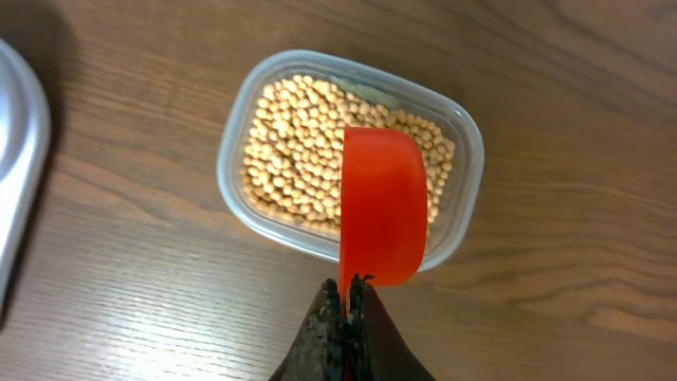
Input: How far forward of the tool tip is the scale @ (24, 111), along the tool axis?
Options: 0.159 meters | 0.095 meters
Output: 0.159 meters
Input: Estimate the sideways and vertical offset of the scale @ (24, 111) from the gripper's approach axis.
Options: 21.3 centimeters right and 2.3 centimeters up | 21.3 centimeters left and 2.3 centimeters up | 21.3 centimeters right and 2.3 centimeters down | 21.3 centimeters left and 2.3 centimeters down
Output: 21.3 centimeters left and 2.3 centimeters up
